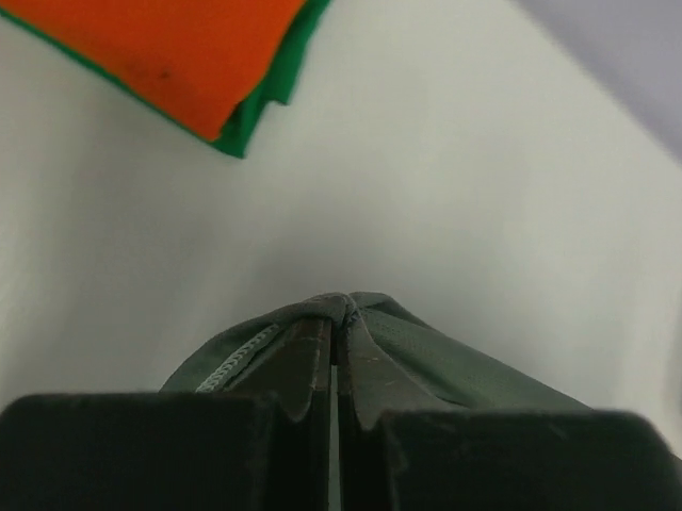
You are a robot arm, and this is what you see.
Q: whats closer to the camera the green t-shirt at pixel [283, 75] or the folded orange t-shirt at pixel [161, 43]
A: folded orange t-shirt
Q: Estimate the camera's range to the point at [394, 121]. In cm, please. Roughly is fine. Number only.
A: 37
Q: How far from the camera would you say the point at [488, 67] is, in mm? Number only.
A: 415
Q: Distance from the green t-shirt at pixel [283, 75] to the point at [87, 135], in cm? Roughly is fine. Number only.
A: 13
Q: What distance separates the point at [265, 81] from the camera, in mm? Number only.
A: 295
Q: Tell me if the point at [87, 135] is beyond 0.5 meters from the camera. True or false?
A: false
